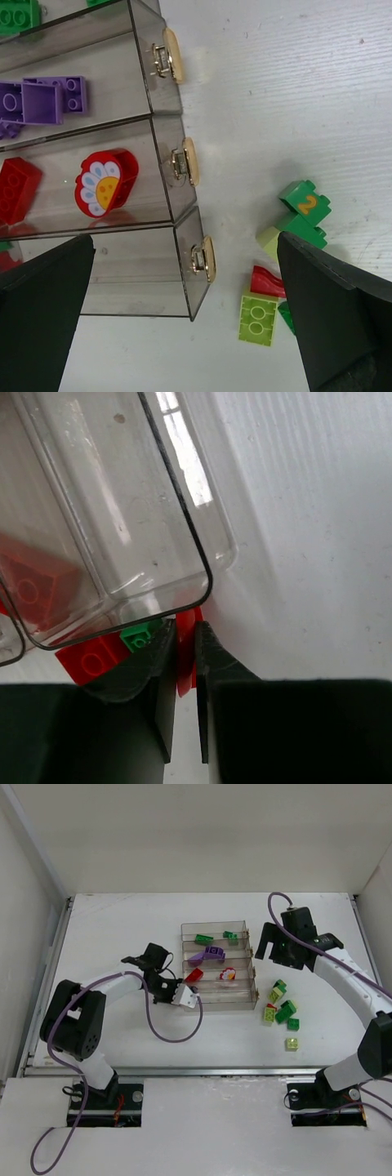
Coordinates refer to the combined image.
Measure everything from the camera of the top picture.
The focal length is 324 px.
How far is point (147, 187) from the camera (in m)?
0.310
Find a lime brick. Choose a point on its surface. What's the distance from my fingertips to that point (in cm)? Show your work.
Where the fingertips would meet: at (184, 240), depth ≈ 14.9 cm
Lime brick: at (257, 320), depth ≈ 28.7 cm
Forward = object depth - fingertip depth = 28.7 - 14.9 = 13.8 cm
Right of the fingertips ≈ 6.0 cm
Down from the fingertips ≈ 9.0 cm
Total distance = sqrt(forward^2 + right^2 + down^2) = sqrt(13.8^2 + 6.0^2 + 9.0^2) = 17.5 cm
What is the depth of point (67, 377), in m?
0.401
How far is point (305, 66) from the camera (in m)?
0.250
